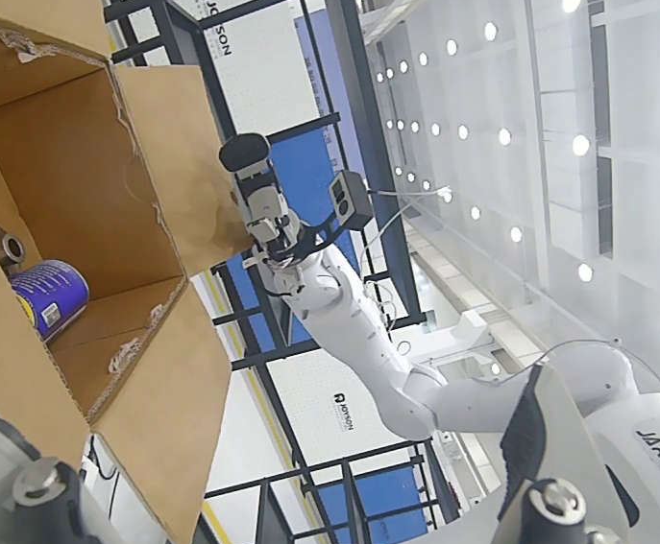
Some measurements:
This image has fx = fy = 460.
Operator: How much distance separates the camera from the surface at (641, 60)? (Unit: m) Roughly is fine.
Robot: about 4.81 m
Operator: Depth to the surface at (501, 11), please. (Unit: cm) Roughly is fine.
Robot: about 581 cm
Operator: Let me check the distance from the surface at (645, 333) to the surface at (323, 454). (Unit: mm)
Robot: about 4121 mm
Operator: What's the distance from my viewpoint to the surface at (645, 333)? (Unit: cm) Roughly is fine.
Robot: about 531 cm
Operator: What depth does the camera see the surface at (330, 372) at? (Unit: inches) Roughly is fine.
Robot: about 135 in
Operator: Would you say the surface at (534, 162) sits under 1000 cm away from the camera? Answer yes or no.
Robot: yes
